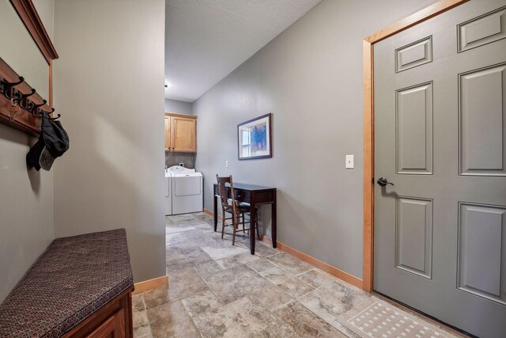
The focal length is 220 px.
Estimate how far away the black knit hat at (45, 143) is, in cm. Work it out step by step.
Edge pixels: (58, 119), (37, 170)
Actual size ≈ 30.5 cm
Apparent size = √((58 - 37)² + (170 - 119)²) = 55 px
Depth = focal length × actual size / apparent size = 220 × 30.5 / 55 = 122.0 cm
